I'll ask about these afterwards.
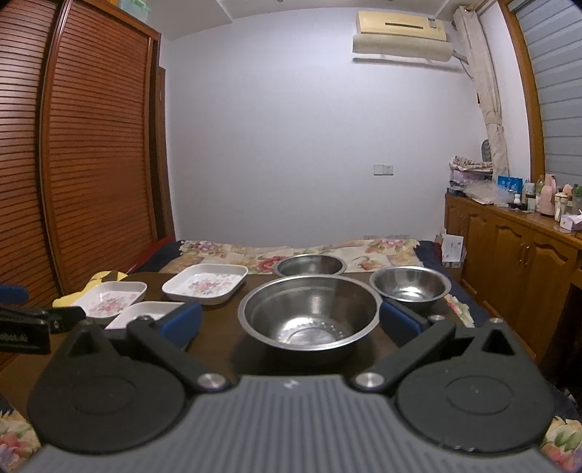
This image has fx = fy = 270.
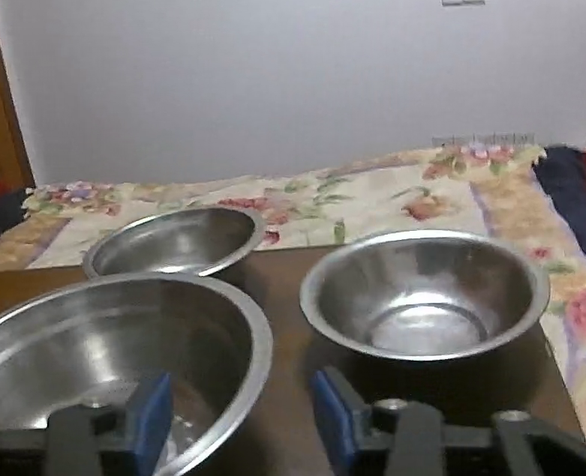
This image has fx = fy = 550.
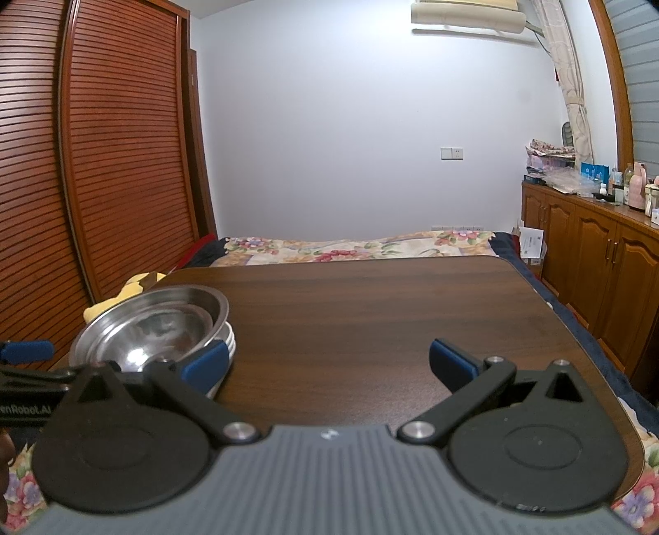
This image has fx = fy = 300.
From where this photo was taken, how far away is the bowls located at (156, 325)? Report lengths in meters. about 0.31 m
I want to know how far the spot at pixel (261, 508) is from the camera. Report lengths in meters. about 0.04 m
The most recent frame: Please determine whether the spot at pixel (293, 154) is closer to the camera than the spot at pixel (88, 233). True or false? false
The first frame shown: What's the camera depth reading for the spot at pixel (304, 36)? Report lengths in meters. about 1.95 m
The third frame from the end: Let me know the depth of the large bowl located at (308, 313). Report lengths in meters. about 0.39 m
